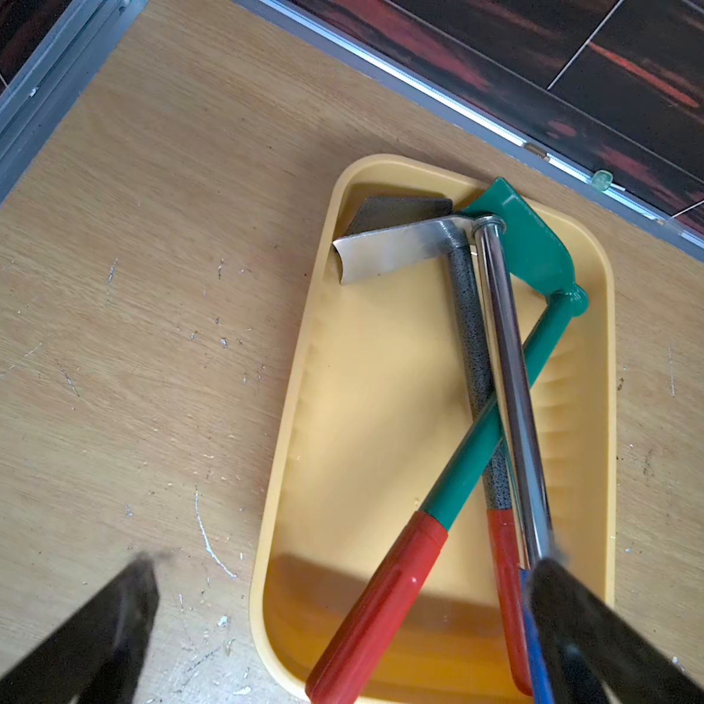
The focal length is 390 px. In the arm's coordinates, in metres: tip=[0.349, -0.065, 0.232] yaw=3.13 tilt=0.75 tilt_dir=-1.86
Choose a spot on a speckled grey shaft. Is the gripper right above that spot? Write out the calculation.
Speckled grey shaft: pixel (469, 318)
Where the gripper would land: (273, 510)
Offset right in the picture ≈ 0.157 m
Offset up in the picture ≈ 0.131 m
Picture right, in the arm's axes = (cos(yaw), sin(yaw)) = (cos(3.13), sin(3.13)) = (-1.000, 0.012)
Picture up, in the arm's axes = (-sin(yaw), cos(yaw)) = (-0.012, -1.000)
Move = offset right × picture right + offset up × picture up = 0.157 × (-1.000, 0.012) + 0.131 × (-0.012, -1.000) = (-0.159, -0.129) m
Target = tip + move = (0.349, -0.065) + (-0.159, -0.129) = (0.190, -0.194) m
Length of the move = √((-0.159)² + (-0.129)²) = 0.205 m
Lined up (within 0.02 m)? 0.205 ≥ 0.02, so no
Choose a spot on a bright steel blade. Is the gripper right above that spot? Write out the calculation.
Bright steel blade: pixel (392, 250)
Where the gripper would land: (273, 510)
Offset right in the picture ≈ 0.095 m
Offset up in the picture ≈ 0.183 m
Picture right, in the arm's axes = (cos(yaw), sin(yaw)) = (cos(3.13), sin(3.13)) = (-1.000, 0.012)
Picture up, in the arm's axes = (-sin(yaw), cos(yaw)) = (-0.012, -1.000)
Move = offset right × picture right + offset up × picture up = 0.095 × (-1.000, 0.012) + 0.183 × (-0.012, -1.000) = (-0.097, -0.182) m
Target = tip + move = (0.349, -0.065) + (-0.097, -0.182) = (0.252, -0.247) m
Length of the move = √((-0.097)² + (-0.182)²) = 0.206 m
Lined up (within 0.02 m)? 0.206 ≥ 0.02, so no
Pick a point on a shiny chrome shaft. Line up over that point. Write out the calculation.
Shiny chrome shaft: pixel (513, 391)
Where the gripper would land: (273, 510)
Offset right in the picture ≈ 0.159 m
Offset up in the picture ≈ 0.069 m
Picture right, in the arm's axes = (cos(yaw), sin(yaw)) = (cos(3.13), sin(3.13)) = (-1.000, 0.012)
Picture up, in the arm's axes = (-sin(yaw), cos(yaw)) = (-0.012, -1.000)
Move = offset right × picture right + offset up × picture up = 0.159 × (-1.000, 0.012) + 0.069 × (-0.012, -1.000) = (-0.160, -0.067) m
Target = tip + move = (0.349, -0.065) + (-0.160, -0.067) = (0.189, -0.132) m
Length of the move = √((-0.160)² + (-0.067)²) = 0.173 m
Already lined up (within 0.02 m)? 0.173 ≥ 0.02, so no
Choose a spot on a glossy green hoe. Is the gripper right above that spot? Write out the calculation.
Glossy green hoe: pixel (483, 450)
Where the gripper would land: (273, 510)
Offset right in the picture ≈ 0.143 m
Offset up in the picture ≈ 0.033 m
Picture right, in the arm's axes = (cos(yaw), sin(yaw)) = (cos(3.13), sin(3.13)) = (-1.000, 0.012)
Picture up, in the arm's axes = (-sin(yaw), cos(yaw)) = (-0.012, -1.000)
Move = offset right × picture right + offset up × picture up = 0.143 × (-1.000, 0.012) + 0.033 × (-0.012, -1.000) = (-0.143, -0.031) m
Target = tip + move = (0.349, -0.065) + (-0.143, -0.031) = (0.206, -0.096) m
Length of the move = √((-0.143)² + (-0.031)²) = 0.146 m
Lined up (within 0.02 m)? 0.146 ≥ 0.02, so no
